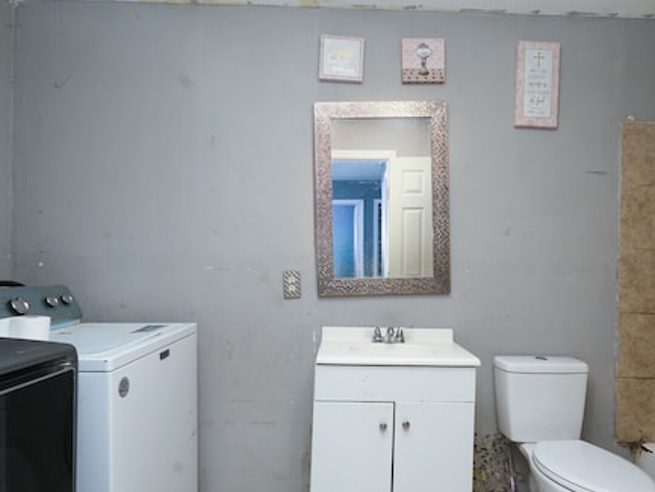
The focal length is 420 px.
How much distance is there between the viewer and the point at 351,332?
5.78ft

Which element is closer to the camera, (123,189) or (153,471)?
(153,471)

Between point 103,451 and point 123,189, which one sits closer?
point 103,451

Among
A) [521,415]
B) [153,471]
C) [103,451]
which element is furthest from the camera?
[521,415]

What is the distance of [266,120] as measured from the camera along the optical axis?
1.82m

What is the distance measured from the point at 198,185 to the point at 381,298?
922 millimetres

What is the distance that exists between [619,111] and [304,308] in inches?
64.2

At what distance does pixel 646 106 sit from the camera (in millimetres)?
1768

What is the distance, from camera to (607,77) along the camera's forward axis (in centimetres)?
178

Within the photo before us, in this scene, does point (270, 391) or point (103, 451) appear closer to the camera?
point (103, 451)

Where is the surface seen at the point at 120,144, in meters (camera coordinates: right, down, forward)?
(-0.87, -0.43, 1.84)

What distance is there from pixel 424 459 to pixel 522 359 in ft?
2.01

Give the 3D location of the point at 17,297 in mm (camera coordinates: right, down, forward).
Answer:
(-1008, 171, 1424)

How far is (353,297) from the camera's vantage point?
178 centimetres

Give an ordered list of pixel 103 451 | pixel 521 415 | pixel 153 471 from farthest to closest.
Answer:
pixel 521 415
pixel 153 471
pixel 103 451

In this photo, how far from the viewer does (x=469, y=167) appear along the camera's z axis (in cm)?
179

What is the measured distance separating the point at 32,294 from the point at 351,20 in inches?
64.2

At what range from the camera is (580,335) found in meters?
1.74

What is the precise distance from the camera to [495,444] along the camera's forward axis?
1724 mm

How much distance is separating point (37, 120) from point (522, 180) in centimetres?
209

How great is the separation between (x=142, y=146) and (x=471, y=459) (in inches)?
70.2

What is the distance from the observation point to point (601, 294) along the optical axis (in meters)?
1.74

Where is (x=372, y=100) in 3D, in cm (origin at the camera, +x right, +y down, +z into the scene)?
(20, -62, 181)
